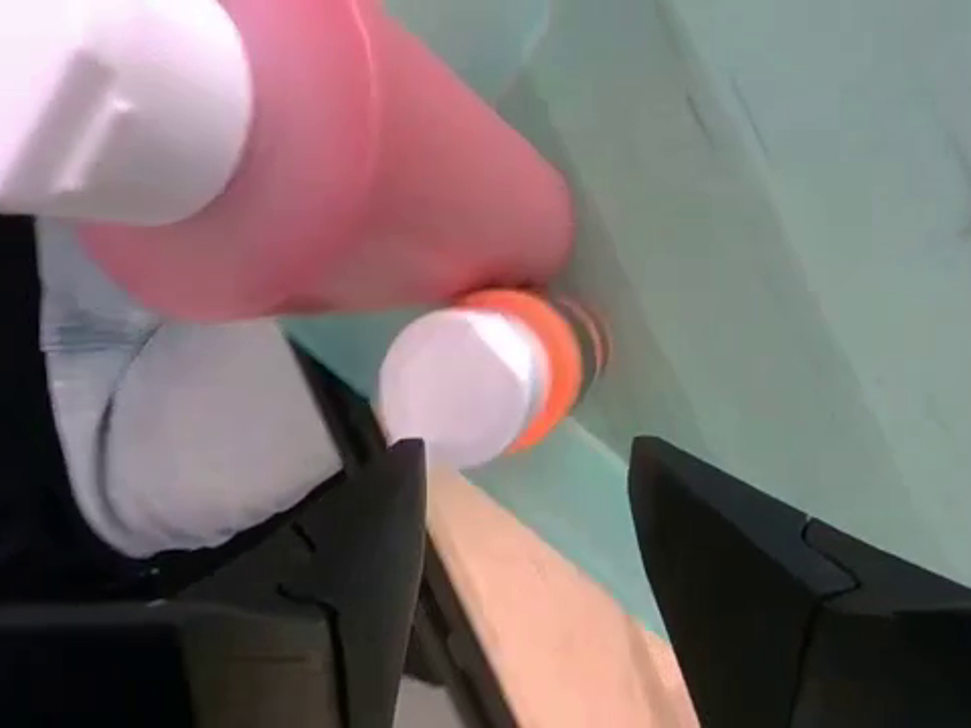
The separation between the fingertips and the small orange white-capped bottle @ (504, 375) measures 1.8 centimetres.
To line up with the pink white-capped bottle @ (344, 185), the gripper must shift left.
